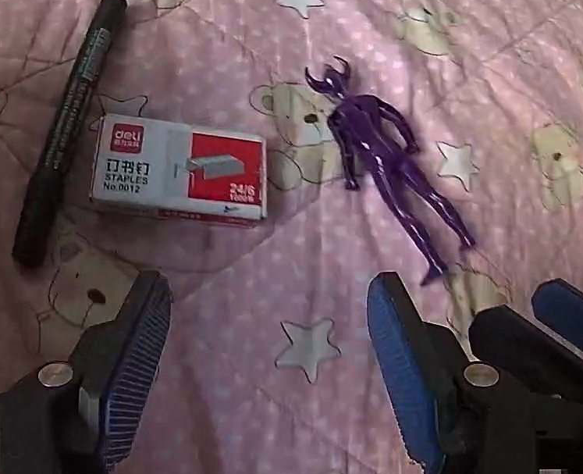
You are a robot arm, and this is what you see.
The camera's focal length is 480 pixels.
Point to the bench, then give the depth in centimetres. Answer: not in this picture
When you look at this photo, can you tell me which of the two, pixel <65, 202> or pixel <454, 22>, is positioned farther away from the camera that took it? Answer: pixel <454, 22>
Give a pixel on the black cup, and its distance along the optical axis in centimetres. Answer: no black cup in view
Is it pixel <560, 376> or the marker that's farther from the camera? Answer: the marker
